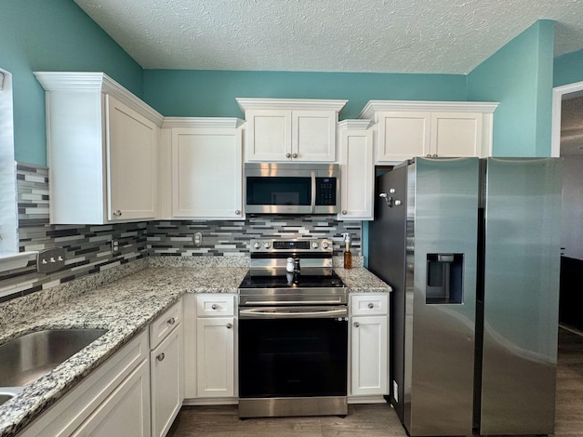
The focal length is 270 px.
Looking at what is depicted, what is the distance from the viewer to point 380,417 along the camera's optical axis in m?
1.88

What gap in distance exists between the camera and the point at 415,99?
2507mm

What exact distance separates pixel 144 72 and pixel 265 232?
1833mm

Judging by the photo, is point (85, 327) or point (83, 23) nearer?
point (85, 327)

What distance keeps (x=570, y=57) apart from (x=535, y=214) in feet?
5.06

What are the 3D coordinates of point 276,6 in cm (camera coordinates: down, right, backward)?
(-131, -9, -166)

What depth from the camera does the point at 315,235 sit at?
2500mm

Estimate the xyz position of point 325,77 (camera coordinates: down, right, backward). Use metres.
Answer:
(-1.31, 0.32, -2.49)

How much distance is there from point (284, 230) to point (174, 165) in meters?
1.07

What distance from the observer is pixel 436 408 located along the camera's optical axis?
1.66 meters

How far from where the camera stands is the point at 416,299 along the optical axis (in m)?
1.64

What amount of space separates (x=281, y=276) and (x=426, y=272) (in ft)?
3.59

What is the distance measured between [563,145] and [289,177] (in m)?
4.62

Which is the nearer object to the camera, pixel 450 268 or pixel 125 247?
pixel 450 268

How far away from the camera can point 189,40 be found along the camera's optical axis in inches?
79.3

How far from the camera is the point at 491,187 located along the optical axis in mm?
1600

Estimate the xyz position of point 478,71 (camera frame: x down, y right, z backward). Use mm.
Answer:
(-1295, 1642, -2348)

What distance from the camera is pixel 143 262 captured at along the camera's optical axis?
2.41 metres

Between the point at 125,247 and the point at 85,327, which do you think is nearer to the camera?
the point at 85,327

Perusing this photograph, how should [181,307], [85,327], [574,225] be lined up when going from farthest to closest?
[574,225], [181,307], [85,327]

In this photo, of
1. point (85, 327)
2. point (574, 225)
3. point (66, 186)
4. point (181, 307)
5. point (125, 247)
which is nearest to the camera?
point (85, 327)

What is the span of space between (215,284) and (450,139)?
2.15 metres

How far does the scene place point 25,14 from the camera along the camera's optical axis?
4.54 ft
